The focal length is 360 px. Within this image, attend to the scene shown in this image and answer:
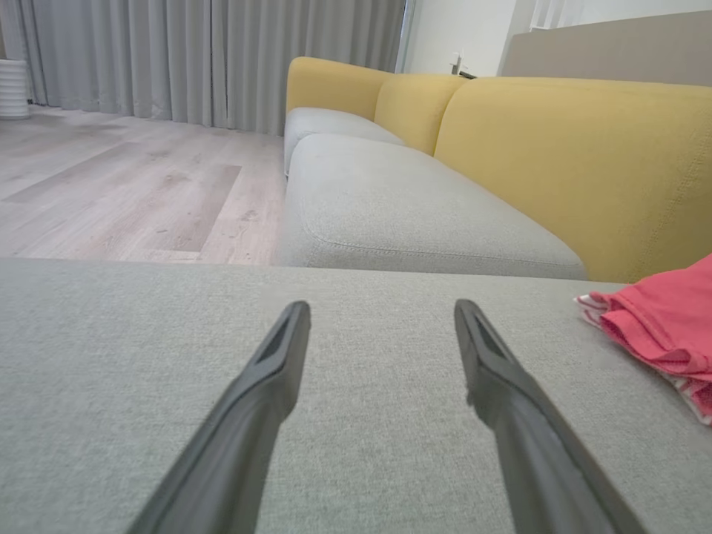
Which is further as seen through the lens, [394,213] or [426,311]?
[394,213]

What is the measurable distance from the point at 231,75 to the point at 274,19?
1.851 feet

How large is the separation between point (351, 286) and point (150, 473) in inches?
8.69

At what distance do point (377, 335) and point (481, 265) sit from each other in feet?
1.230

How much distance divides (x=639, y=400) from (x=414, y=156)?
1.120m

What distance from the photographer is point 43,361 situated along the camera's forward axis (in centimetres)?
21.2

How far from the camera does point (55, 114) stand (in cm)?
271.7

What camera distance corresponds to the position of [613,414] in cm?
22.1

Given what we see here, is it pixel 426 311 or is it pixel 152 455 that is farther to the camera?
pixel 426 311

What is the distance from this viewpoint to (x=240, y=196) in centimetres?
169.7

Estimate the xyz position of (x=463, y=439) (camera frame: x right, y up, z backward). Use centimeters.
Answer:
(6.0, -9.6, -19.3)

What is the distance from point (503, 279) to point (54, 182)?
5.860 feet

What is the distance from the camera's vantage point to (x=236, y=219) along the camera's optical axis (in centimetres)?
144.5

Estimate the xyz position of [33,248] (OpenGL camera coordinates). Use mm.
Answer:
(-896, 53, -1035)

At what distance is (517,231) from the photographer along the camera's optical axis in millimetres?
667

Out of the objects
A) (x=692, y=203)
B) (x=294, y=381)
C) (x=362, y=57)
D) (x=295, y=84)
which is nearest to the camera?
(x=294, y=381)

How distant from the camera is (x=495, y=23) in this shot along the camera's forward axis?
1.714 m

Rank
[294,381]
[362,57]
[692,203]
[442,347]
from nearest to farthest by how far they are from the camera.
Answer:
[294,381]
[442,347]
[692,203]
[362,57]

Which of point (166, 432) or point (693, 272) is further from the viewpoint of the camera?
point (693, 272)

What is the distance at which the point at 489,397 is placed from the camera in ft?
0.246

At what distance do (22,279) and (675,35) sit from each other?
1391mm

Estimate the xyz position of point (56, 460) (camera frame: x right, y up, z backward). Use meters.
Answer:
(-0.133, -0.086, -0.159)

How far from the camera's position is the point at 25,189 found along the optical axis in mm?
1397
